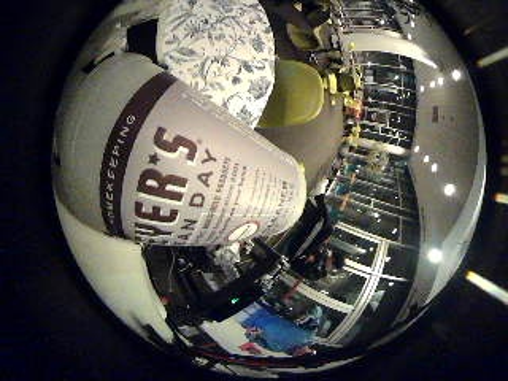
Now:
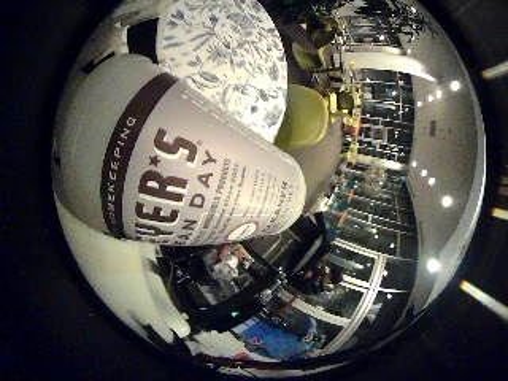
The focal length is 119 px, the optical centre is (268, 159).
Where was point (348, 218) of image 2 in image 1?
[350, 202]
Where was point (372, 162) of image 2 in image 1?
[374, 146]
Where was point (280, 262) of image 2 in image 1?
[281, 246]
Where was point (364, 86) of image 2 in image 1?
[365, 69]
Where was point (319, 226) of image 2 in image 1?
[321, 210]
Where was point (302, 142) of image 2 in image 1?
[295, 118]
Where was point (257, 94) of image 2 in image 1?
[240, 65]
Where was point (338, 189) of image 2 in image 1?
[341, 173]
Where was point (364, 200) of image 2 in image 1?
[366, 184]
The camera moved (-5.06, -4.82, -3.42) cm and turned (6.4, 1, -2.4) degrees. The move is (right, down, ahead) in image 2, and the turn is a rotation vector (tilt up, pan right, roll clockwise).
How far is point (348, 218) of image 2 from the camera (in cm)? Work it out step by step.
Match in image 1: (350, 202)
Lens distortion: too large to triangulate
Estimated depth ≈ 330.4 cm
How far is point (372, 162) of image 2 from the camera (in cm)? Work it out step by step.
Match in image 1: (374, 146)
Lens distortion: too large to triangulate
Estimated depth ≈ 397.6 cm
